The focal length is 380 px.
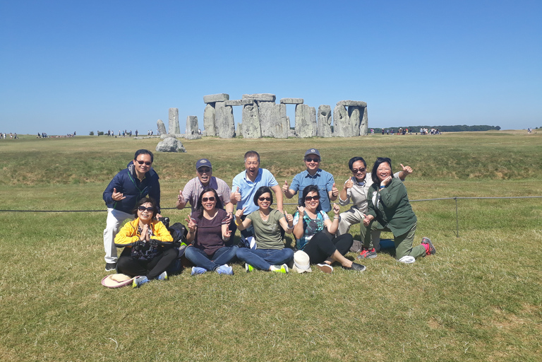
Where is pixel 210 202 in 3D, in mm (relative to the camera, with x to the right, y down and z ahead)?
(-939, 335, 5891)

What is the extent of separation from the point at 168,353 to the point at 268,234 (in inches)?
106

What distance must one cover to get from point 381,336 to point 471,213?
24.7 ft

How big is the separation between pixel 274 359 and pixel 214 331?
82 centimetres

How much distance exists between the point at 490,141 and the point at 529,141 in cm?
264

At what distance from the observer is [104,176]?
18.8 m

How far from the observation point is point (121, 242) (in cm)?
545

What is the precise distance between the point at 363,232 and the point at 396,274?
134 cm

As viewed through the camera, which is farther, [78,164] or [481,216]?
[78,164]

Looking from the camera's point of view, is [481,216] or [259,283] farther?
[481,216]

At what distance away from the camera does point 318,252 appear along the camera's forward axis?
593 centimetres

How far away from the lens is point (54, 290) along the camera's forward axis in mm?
5250

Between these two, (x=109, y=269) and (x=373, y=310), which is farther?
(x=109, y=269)

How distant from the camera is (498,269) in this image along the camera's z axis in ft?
18.8

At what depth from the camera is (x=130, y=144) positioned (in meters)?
33.4

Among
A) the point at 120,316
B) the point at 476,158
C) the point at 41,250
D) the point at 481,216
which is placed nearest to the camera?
the point at 120,316

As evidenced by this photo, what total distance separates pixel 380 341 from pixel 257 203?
287 centimetres

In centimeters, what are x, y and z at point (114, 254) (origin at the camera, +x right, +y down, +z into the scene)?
(-247, 116, 598)

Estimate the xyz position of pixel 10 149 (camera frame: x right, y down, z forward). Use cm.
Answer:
(-2034, -245, 2953)

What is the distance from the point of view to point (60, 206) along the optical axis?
12555 millimetres

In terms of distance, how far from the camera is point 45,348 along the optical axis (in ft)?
12.5

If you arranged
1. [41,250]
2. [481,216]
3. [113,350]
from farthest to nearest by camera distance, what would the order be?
[481,216] > [41,250] > [113,350]

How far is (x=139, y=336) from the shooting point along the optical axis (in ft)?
13.2
